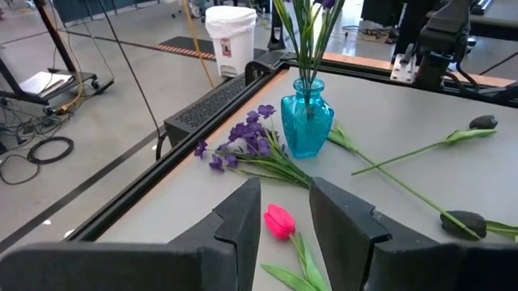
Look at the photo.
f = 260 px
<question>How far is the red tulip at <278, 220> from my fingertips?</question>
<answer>22.3 cm</answer>
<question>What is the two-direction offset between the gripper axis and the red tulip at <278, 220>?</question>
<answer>right by 1.1 cm, down by 13.7 cm</answer>
